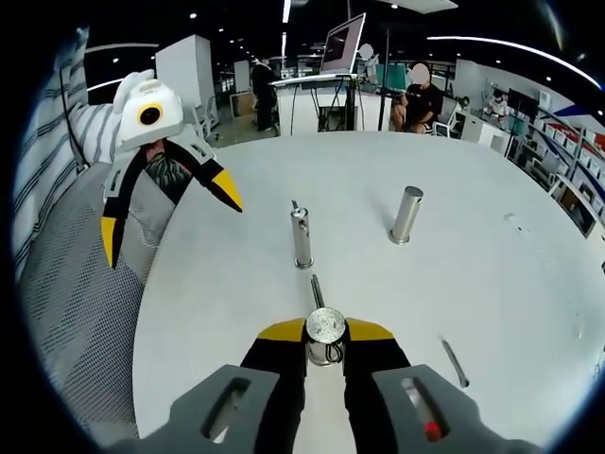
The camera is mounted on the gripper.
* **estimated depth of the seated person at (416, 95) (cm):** 143
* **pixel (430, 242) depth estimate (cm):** 21
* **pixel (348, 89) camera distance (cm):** 66
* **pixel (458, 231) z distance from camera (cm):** 23
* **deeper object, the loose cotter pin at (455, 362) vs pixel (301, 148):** pixel (301, 148)
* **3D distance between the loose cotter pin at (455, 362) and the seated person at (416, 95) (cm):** 213
